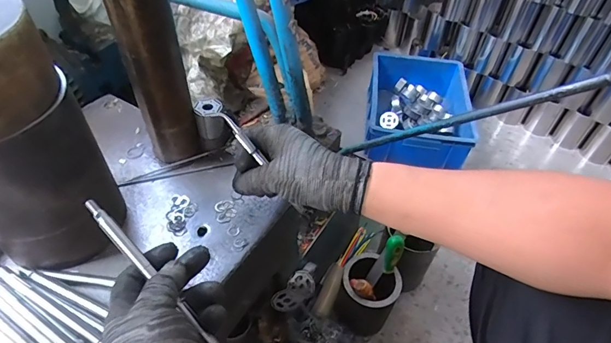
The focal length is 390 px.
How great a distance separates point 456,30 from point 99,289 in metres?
1.319

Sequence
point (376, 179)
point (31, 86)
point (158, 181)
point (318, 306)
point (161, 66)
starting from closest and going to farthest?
point (31, 86) < point (376, 179) < point (161, 66) < point (158, 181) < point (318, 306)

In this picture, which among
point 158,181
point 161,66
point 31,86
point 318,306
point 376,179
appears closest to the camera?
point 31,86

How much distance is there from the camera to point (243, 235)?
470 millimetres

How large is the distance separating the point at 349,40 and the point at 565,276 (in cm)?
125.6

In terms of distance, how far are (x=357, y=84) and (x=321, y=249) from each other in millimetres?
745

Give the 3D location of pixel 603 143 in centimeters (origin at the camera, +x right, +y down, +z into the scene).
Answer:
(88.9, -8.2, 117.7)

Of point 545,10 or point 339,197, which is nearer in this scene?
point 339,197

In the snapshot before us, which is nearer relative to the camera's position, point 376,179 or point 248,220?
point 376,179

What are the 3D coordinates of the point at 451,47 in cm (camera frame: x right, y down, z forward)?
(53.4, -45.6, 144.8)

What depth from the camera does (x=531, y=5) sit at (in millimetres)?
1141

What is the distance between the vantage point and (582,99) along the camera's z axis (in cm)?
113.3

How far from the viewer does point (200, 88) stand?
71.4cm

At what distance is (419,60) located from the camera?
1.340 m

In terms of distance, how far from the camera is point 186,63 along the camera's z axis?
728 mm

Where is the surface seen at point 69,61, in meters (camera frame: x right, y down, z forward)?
(-0.442, -0.206, 0.738)

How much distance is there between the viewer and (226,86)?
0.763 meters

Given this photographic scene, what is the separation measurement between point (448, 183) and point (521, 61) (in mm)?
1102

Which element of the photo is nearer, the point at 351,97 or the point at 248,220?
the point at 248,220

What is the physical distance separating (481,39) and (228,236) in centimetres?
118.1

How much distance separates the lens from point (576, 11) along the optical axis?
102.2 cm

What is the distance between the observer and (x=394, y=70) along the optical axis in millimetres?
1356
